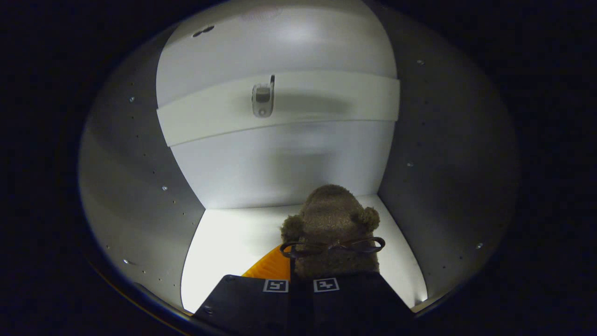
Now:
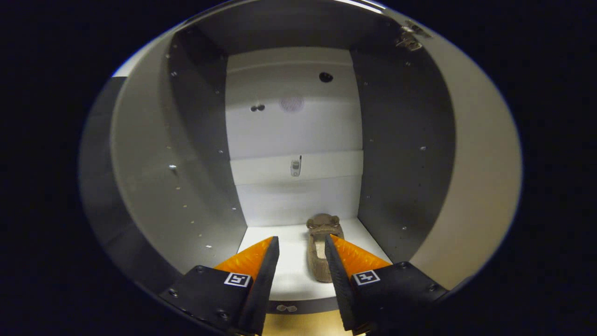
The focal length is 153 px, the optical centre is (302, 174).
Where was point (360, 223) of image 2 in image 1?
[384, 207]
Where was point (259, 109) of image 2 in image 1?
[204, 31]
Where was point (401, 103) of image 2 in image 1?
out of view
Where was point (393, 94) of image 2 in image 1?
out of view
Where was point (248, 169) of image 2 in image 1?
[183, 116]
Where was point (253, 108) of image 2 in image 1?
[196, 34]
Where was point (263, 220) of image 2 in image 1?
[226, 199]
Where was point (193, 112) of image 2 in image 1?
out of view
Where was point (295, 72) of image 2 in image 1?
out of view
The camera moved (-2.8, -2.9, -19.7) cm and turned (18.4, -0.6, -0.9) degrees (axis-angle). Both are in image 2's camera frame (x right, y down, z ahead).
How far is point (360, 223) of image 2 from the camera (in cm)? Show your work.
Match in image 1: (384, 207)
Lens distortion: too large to triangulate
Depth by eye ~ 40.1 cm
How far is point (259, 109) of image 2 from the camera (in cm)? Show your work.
Match in image 1: (204, 31)
Lens distortion: too large to triangulate
Depth by eye ~ 33.4 cm
